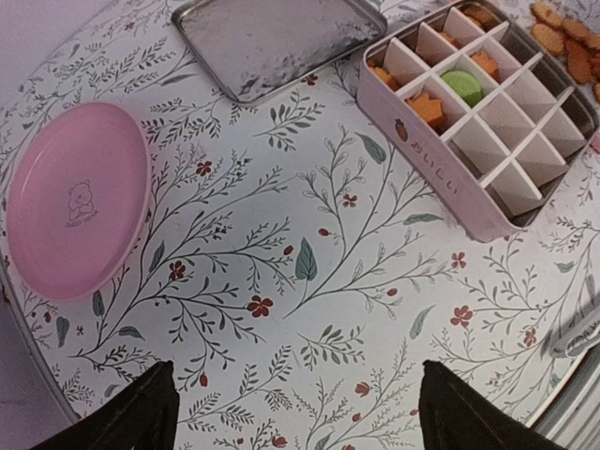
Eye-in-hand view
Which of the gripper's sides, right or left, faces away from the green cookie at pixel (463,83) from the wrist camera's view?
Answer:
Left.
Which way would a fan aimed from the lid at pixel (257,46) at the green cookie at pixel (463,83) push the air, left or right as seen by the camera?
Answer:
Right.
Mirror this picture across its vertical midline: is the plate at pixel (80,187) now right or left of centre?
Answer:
Right.
